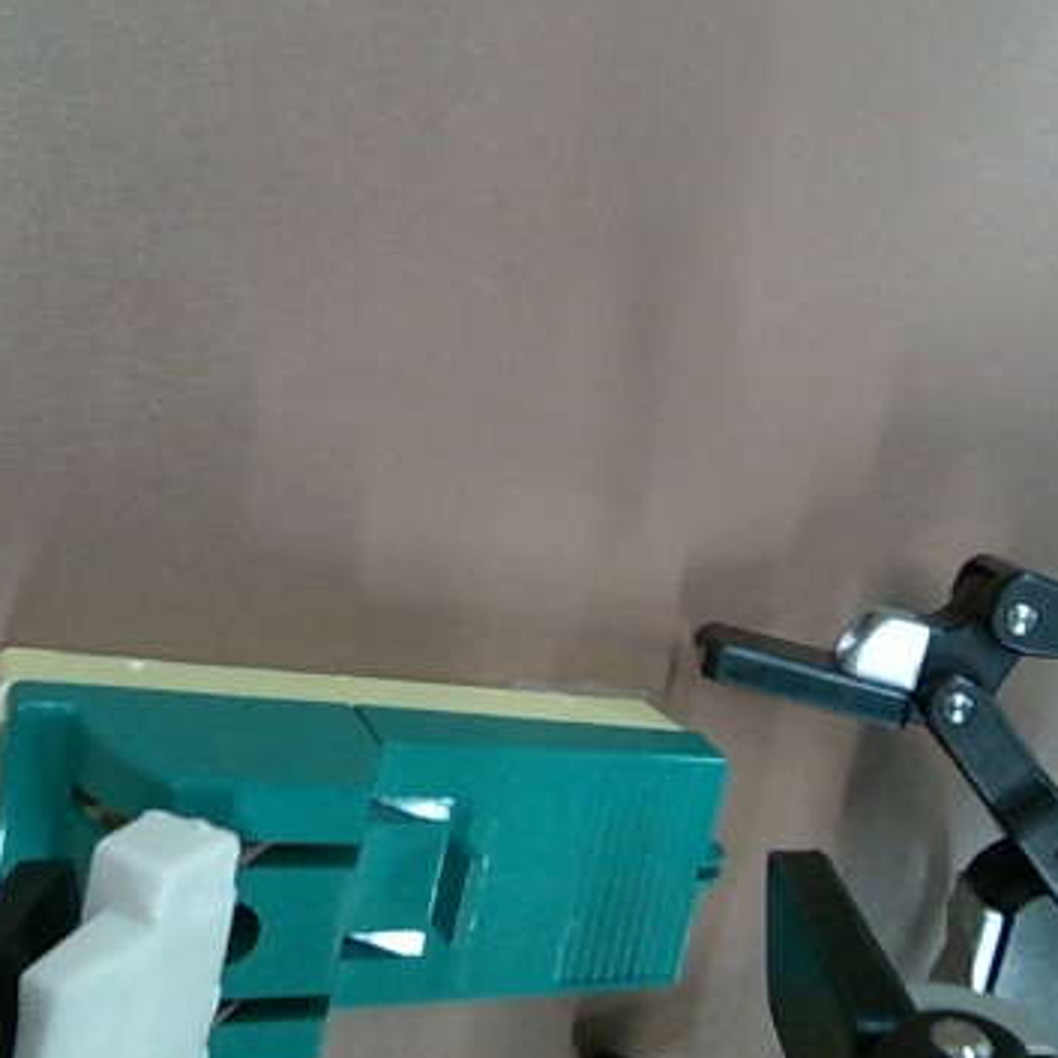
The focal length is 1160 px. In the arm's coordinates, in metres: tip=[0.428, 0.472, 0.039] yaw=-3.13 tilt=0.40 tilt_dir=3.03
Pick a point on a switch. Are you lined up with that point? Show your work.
Switch: pixel (406, 852)
Where the gripper would land: (405, 841)
Gap right in the image ≈ 0.000 m
Gap up in the image ≈ -0.002 m
Image right, in the arm's axes = (cos(yaw), sin(yaw)) = (cos(-3.13), sin(-3.13)) = (-1.000, -0.012)
Image up, in the arm's axes = (-sin(yaw), cos(yaw)) = (0.012, -1.000)
Move = gap right · image right + gap up · image up = 0.000 · (-1.000, -0.012) + (-0.002) · (0.012, -1.000) = (0.000, 0.002) m
Goal = tip + move = (0.428, 0.472) + (0.000, 0.002) = (0.428, 0.474) m
Length of the move = √(0.000² + 0.002²) = 0.002 m
Lined up (within 0.02 m)? 0.002 < 0.02, so yes
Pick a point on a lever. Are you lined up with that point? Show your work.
Lever: pixel (127, 987)
Where the gripper would land: (405, 841)
Gap right in the image ≈ -0.043 m
Gap up in the image ≈ 0.007 m (as if seen from straight overhead; perspective puts the point's pixel below the landing spot)
Image right, in the arm's axes = (cos(yaw), sin(yaw)) = (cos(-3.13), sin(-3.13)) = (-1.000, -0.012)
Image up, in the arm's axes = (-sin(yaw), cos(yaw)) = (0.012, -1.000)
Move = gap right · image right + gap up · image up = -0.043 · (-1.000, -0.012) + 0.007 · (0.012, -1.000) = (0.043, -0.006) m
Goal = tip + move = (0.428, 0.472) + (0.043, -0.006) = (0.471, 0.466) m
Length of the move = √(0.043² + (-0.006)²) = 0.043 m
Lined up (within 0.02 m)? 0.043 ≥ 0.02, so no
